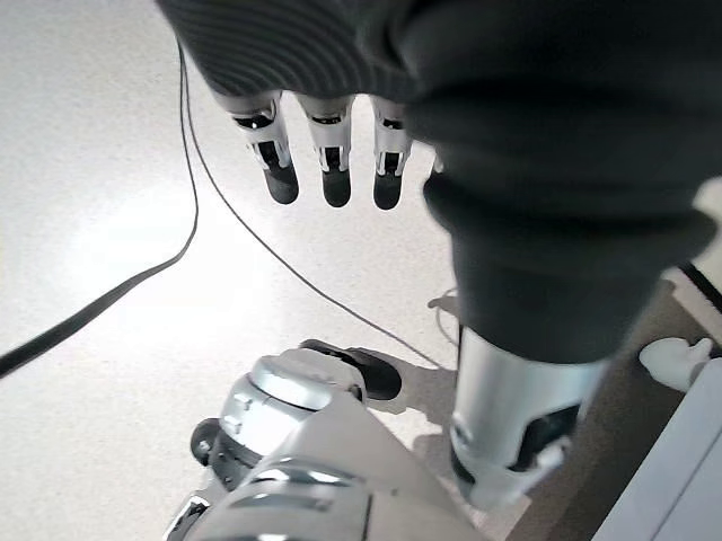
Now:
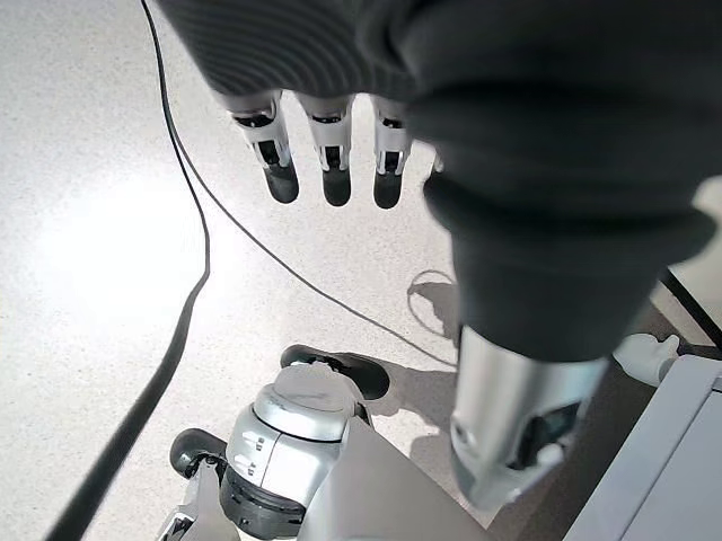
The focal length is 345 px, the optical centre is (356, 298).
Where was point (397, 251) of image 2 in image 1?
[412, 251]
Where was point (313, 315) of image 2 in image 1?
[327, 312]
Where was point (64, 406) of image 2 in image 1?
[90, 395]
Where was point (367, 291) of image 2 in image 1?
[381, 290]
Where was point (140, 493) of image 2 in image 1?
[157, 482]
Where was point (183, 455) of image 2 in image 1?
[202, 443]
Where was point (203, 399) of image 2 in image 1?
[220, 392]
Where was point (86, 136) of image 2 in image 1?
[119, 143]
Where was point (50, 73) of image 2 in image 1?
[88, 86]
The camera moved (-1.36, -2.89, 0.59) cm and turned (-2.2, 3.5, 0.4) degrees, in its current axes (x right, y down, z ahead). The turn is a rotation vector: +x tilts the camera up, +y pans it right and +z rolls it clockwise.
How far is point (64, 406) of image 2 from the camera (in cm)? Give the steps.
Same point in image 1: (90, 395)
Lens distortion: small
With the camera's turn undone = (90, 395) rotated by (2.2, -3.5, -0.4) degrees = (58, 387)
Disparity in y = 387 - 406 = -19 px
Pixels from centre = 387 - 298 = 89 px
Depth = (focal length * move down - pixels from centre * move ahead) / disparity = (345 * (-2.89) - 89 * 0.59) / (-19) = (-997.05 - 52.51) / (-19) = -1049.56 / (-19) = 55.2 cm
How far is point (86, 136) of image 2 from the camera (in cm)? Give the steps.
Same point in image 1: (119, 143)
Lens distortion: small
With the camera's turn undone = (119, 143) rotated by (2.2, -3.5, -0.4) degrees = (80, 121)
Disparity in y = 121 - 136 = -15 px
Pixels from centre = 121 - 298 = -177 px
Depth = (focal length * move down - pixels from centre * move ahead) / disparity = (345 * (-2.89) - (-177) * 0.59) / (-15) = (-997.05 - (-104.43)) / (-15) = -892.62 / (-15) = 59.5 cm
